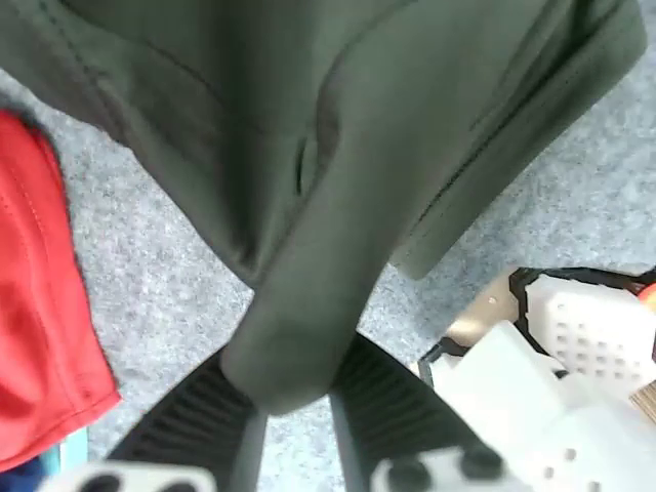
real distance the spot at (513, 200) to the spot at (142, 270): 0.15 meters
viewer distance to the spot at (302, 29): 0.13 meters
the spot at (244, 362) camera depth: 0.11 meters
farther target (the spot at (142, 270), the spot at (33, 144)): The spot at (142, 270)
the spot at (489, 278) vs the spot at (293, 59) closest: The spot at (293, 59)
